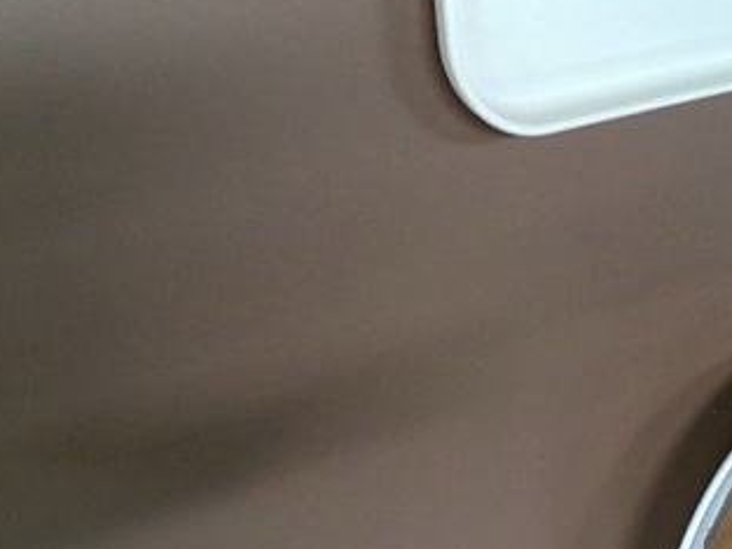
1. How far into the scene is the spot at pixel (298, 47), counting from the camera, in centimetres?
26.2 cm
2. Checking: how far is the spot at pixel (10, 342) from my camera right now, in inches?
9.9 in
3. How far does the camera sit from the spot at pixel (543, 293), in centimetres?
32.5 cm
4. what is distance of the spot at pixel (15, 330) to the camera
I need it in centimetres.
25.0 cm
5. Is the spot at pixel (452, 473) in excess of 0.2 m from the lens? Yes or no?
Yes
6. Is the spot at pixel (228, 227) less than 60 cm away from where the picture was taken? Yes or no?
Yes
